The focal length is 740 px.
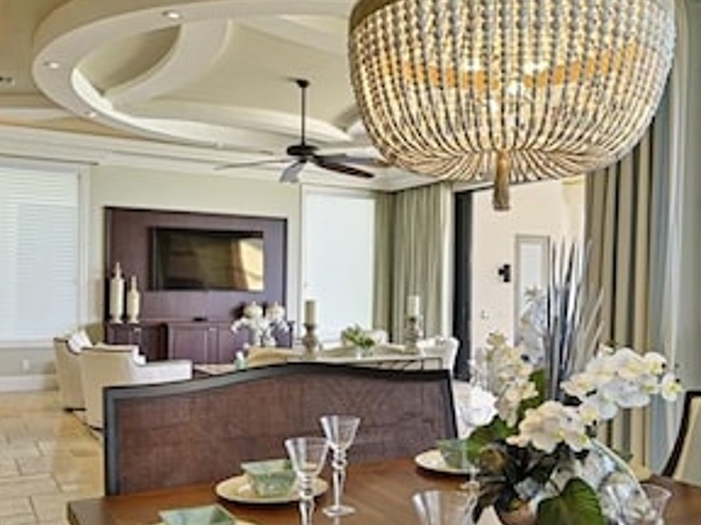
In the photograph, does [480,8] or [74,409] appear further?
[74,409]

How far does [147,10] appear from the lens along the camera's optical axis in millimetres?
4762

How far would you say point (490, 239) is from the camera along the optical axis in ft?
34.6

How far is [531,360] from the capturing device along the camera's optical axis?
5.51 ft

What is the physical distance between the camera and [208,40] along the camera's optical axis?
5665 millimetres

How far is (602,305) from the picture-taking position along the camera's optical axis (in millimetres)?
3616

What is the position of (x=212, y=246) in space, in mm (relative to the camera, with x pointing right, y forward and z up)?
(-1806, 9982, 178)

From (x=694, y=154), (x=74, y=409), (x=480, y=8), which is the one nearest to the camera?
(x=480, y=8)

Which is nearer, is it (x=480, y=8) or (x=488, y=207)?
(x=480, y=8)

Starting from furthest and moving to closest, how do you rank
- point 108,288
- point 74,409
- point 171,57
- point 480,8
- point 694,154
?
1. point 108,288
2. point 74,409
3. point 171,57
4. point 694,154
5. point 480,8

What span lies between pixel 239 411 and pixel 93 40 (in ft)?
12.8

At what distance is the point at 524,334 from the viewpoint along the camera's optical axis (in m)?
2.49

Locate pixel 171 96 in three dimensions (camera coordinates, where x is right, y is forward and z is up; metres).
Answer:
(-1.81, 7.87, 1.67)

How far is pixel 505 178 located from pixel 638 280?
1.69m

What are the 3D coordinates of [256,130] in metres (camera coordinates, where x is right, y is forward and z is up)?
(-1.06, 8.80, 1.50)

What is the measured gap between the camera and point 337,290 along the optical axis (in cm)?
1084

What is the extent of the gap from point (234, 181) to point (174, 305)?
1.87 metres

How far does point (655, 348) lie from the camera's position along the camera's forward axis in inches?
132

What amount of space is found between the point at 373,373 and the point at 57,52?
422 cm

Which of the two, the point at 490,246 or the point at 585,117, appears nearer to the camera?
the point at 585,117

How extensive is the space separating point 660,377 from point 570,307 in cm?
163

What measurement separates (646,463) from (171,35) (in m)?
4.63

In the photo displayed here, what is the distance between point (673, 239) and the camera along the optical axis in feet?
10.9
